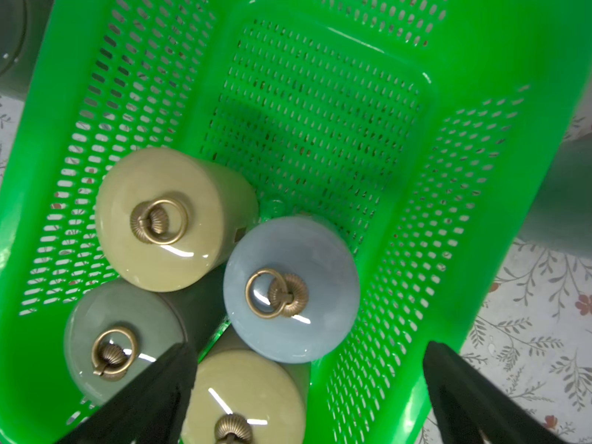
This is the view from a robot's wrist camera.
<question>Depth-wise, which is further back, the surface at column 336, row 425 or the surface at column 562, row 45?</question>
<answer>That would be the surface at column 336, row 425.</answer>
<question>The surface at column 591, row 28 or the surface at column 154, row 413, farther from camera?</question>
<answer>The more distant is the surface at column 591, row 28.</answer>
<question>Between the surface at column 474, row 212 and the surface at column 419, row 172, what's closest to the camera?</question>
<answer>I'd say the surface at column 474, row 212.</answer>
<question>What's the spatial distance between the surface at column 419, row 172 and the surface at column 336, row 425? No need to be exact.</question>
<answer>Roughly 19 centimetres.</answer>
